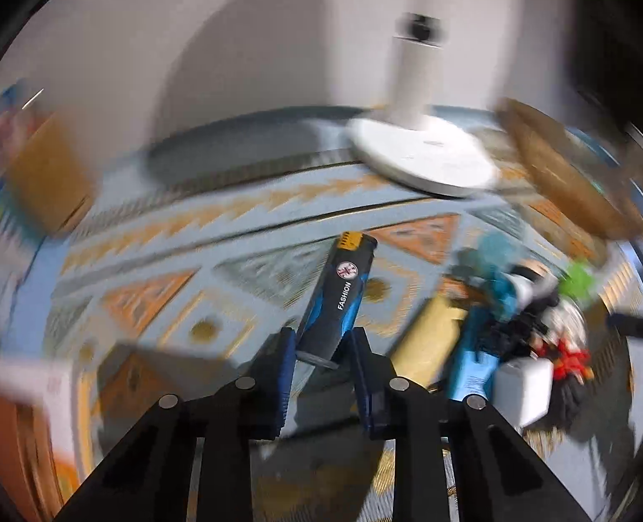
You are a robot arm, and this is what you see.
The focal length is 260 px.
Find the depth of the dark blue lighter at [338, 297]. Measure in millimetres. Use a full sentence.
Relative to the camera, the dark blue lighter at [338, 297] sits at a depth of 131 millimeters.
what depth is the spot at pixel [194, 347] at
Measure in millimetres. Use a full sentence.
The spot at pixel [194, 347] lies at roughly 123 millimeters from the camera.
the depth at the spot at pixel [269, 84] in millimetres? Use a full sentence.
The depth of the spot at pixel [269, 84] is 236 millimeters.
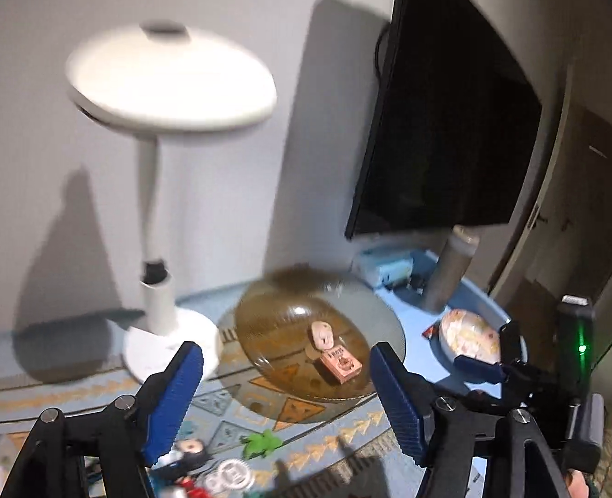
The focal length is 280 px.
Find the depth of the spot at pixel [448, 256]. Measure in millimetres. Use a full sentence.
Relative to the camera, the spot at pixel [448, 256] sits at a depth of 555 millimeters.
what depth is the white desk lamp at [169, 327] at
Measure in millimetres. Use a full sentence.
The white desk lamp at [169, 327] lies at roughly 390 millimeters from the camera.
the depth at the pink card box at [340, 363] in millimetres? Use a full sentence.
The depth of the pink card box at [340, 363] is 409 millimeters.
